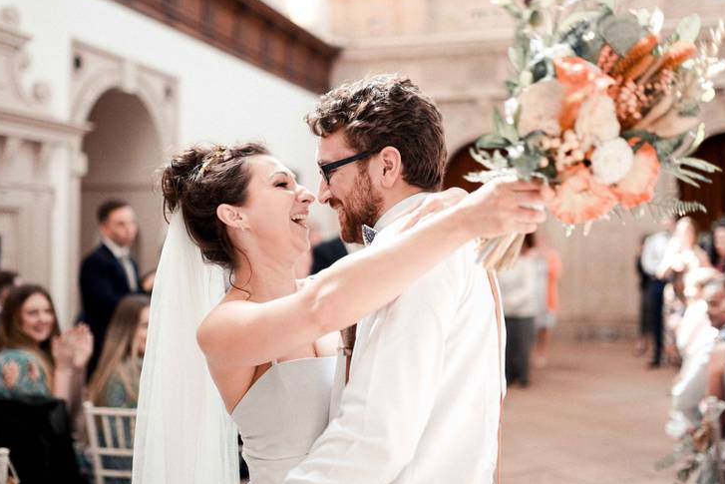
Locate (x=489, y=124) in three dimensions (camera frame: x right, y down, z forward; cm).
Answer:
(202, -188, 1293)

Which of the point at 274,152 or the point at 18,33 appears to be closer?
the point at 18,33

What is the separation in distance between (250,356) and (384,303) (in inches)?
13.0

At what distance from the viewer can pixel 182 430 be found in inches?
80.5

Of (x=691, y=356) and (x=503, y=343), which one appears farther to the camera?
(x=691, y=356)

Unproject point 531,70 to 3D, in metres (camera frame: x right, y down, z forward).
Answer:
(0.26, -0.27, 1.26)

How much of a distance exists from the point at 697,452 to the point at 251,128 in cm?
788

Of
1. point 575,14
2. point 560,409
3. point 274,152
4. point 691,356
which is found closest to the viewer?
point 575,14

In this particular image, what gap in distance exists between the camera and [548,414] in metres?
7.35

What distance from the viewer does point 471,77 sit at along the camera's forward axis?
1298 centimetres

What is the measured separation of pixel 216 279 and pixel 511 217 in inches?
43.8

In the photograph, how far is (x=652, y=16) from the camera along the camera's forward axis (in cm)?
126

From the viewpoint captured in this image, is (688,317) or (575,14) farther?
(688,317)

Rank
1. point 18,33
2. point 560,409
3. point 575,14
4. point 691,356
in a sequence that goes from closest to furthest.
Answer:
1. point 575,14
2. point 691,356
3. point 18,33
4. point 560,409

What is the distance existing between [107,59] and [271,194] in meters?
6.39

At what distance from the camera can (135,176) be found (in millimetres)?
9097

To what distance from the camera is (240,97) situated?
34.1 feet

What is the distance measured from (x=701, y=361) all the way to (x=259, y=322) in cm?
294

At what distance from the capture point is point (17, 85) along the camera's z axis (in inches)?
251

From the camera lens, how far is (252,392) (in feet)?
5.75

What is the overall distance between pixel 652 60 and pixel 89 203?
881cm

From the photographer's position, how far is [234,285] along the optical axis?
72.8 inches

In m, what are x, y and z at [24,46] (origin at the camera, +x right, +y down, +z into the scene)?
(-2.72, -1.57, 6.47)
